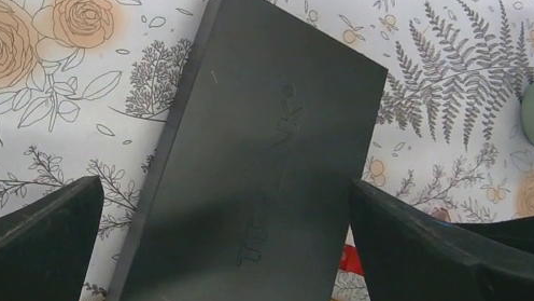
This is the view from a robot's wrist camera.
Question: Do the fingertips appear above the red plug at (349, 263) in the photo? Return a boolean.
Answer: true

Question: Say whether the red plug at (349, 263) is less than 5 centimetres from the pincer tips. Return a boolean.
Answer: false

